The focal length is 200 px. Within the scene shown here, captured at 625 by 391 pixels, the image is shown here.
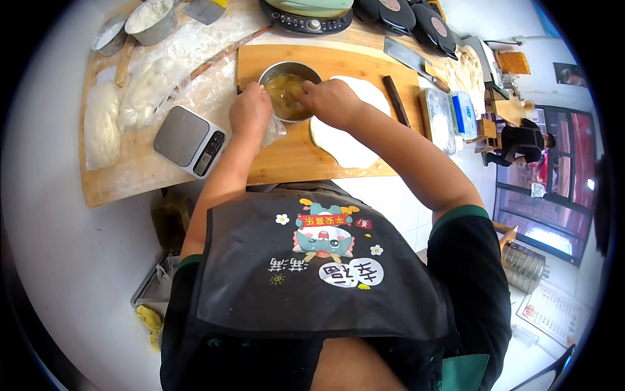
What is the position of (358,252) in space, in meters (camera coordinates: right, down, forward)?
(0.067, 0.059, 0.236)

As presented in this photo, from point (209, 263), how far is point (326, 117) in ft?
0.91

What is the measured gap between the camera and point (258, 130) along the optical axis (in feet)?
1.11

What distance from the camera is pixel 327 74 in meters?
0.46

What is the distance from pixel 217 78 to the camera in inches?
15.85

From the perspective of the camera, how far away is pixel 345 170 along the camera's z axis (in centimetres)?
53.1

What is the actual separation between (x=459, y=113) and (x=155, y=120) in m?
1.02

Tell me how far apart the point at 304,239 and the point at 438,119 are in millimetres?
654

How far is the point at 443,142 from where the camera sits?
56.6 centimetres

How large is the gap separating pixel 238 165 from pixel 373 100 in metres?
0.42

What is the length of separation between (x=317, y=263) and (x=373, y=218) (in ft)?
0.38

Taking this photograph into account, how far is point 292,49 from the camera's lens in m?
0.43

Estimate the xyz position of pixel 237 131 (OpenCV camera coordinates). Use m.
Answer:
(-0.123, -0.134, 0.335)

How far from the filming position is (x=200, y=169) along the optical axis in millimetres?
431

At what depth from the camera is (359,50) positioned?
473mm

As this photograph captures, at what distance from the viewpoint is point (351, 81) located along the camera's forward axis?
1.557ft

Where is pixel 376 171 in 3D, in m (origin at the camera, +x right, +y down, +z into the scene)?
(0.212, -0.098, 0.552)
